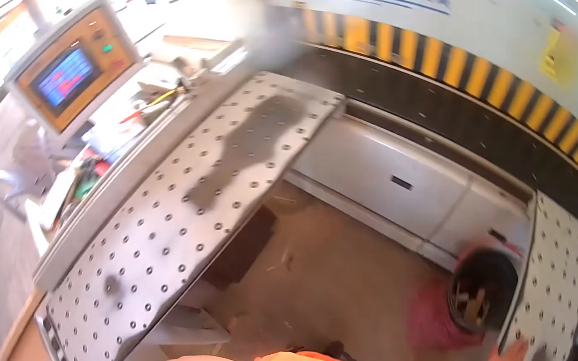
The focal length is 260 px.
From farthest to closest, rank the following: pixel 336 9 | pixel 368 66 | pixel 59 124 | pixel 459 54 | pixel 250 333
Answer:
1. pixel 250 333
2. pixel 368 66
3. pixel 336 9
4. pixel 459 54
5. pixel 59 124

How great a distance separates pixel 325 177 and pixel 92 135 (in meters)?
1.260

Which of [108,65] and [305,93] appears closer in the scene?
[108,65]

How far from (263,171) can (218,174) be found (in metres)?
0.142

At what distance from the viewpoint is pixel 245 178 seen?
751mm

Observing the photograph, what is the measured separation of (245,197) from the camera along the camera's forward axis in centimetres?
71.3

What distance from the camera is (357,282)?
1.300 meters

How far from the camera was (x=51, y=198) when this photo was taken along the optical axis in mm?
879

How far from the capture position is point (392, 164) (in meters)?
0.959

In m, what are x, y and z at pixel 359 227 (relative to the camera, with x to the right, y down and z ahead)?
(0.394, 0.262, 1.383)

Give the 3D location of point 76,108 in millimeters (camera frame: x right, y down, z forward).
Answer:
(-631, -215, 557)

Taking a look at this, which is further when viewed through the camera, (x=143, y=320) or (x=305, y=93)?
(x=305, y=93)

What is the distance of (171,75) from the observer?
1.469 m

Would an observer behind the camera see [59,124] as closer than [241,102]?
Yes

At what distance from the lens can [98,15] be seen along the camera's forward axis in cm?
48.4

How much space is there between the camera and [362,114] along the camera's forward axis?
89.4 cm

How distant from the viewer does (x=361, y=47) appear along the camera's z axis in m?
0.973

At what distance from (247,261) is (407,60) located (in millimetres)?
1381

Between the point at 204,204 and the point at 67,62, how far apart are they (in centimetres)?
61.1

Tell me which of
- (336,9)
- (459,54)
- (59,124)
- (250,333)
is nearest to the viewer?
(59,124)

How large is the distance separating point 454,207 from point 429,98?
1.418 feet

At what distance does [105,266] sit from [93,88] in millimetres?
567

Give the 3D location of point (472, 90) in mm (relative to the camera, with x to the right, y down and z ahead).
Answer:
(734, -340, 788)
